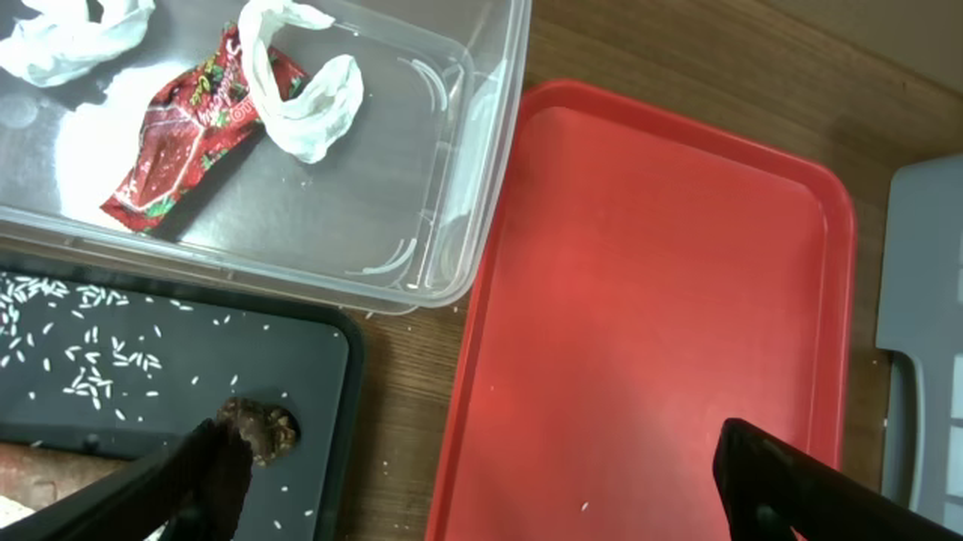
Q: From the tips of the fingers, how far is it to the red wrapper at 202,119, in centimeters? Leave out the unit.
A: 26.5
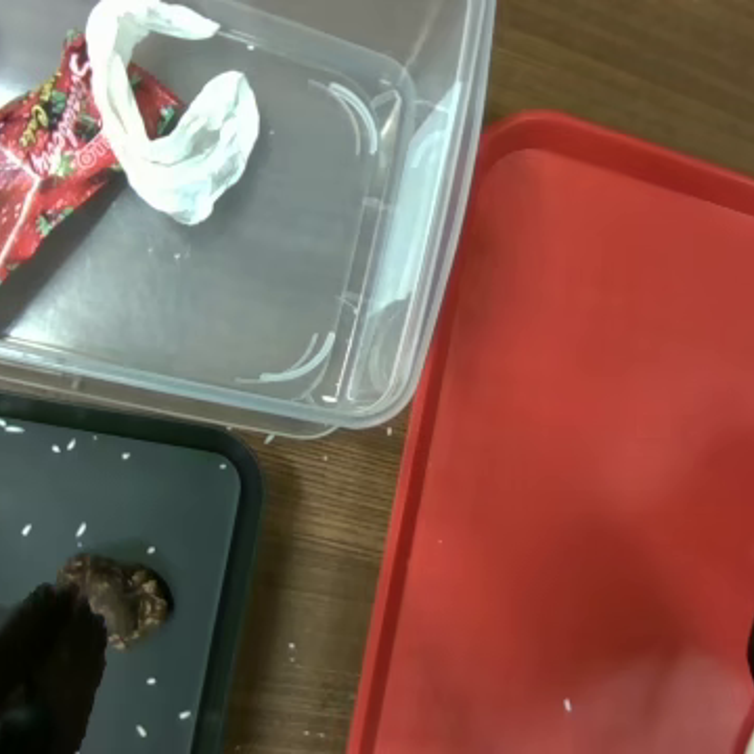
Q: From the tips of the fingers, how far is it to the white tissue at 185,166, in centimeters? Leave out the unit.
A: 24.1
